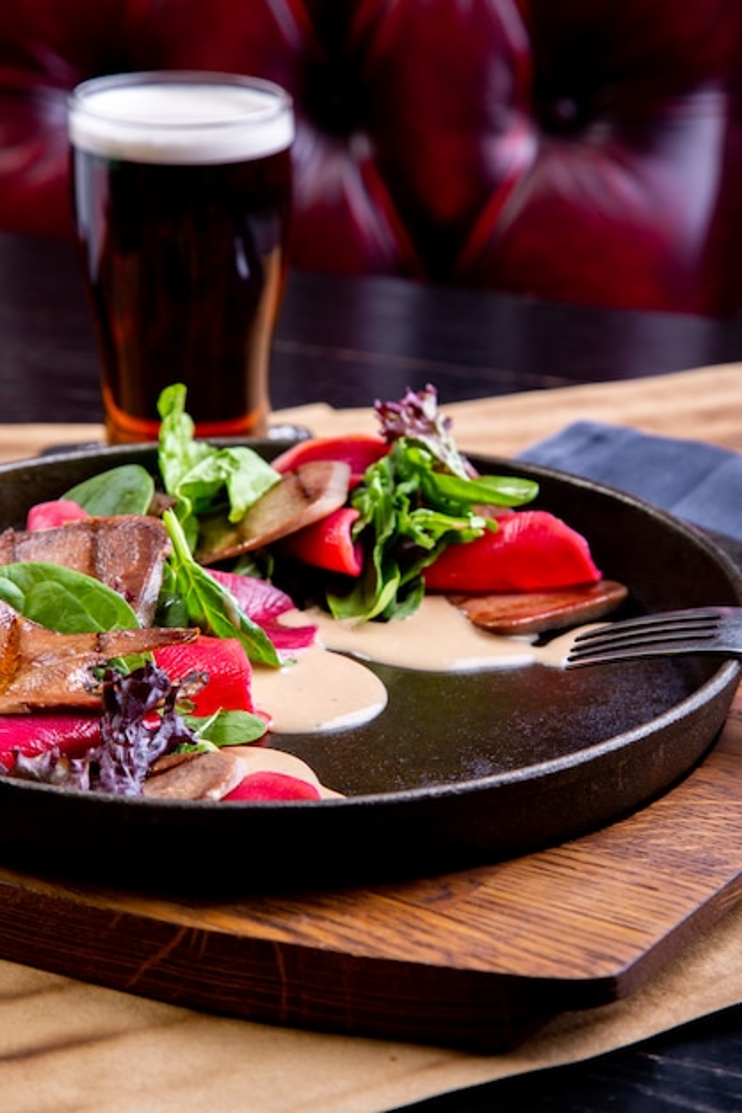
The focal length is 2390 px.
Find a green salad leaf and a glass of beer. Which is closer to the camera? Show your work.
Green salad leaf: at (415, 523), depth ~ 81.9 cm
Glass of beer: at (184, 242), depth ~ 91.3 cm
Comparison: 81.9 < 91.3
Closer to the camera: green salad leaf
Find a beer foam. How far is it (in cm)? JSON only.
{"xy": [180, 121], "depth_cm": 92.9}
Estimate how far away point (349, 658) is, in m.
0.778
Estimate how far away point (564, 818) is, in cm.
67.2
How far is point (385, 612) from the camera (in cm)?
80.6
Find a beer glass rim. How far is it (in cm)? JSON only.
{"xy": [184, 127], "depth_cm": 89.5}
